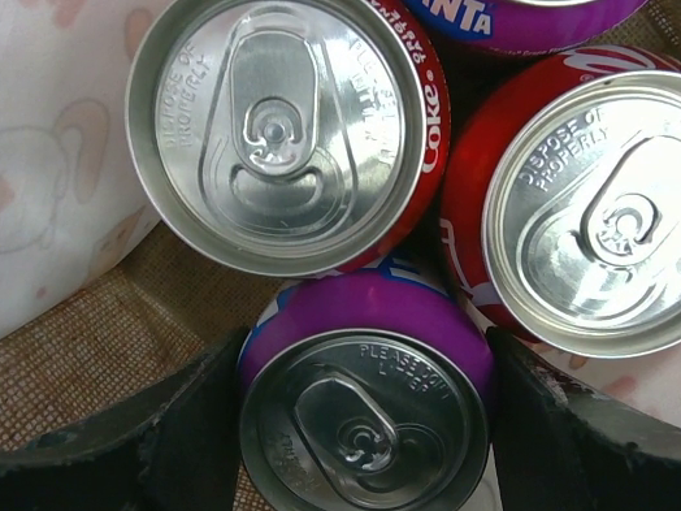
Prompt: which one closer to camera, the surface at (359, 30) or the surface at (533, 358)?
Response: The surface at (359, 30)

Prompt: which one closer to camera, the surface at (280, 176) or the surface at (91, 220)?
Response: The surface at (280, 176)

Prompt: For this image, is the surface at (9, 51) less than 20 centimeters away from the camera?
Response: Yes

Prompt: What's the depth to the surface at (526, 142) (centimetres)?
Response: 9.1 centimeters

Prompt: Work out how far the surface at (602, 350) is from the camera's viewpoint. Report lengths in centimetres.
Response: 9.8 centimeters

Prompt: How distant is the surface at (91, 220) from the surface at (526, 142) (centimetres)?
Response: 12.3 centimeters

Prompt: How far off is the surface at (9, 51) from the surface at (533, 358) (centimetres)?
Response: 12.2 centimeters

